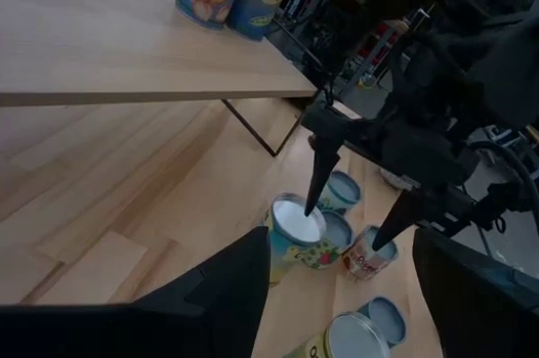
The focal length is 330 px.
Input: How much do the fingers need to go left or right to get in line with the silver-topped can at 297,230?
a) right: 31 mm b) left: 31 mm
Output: b)
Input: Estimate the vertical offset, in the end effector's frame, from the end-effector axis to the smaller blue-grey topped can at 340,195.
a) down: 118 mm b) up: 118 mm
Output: a)
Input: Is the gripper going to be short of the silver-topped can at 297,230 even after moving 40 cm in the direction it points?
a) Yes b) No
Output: b)
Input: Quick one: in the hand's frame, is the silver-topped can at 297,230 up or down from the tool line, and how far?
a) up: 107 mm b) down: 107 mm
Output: b)
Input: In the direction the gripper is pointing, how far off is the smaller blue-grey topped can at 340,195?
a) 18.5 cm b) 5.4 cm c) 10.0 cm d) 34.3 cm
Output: d)
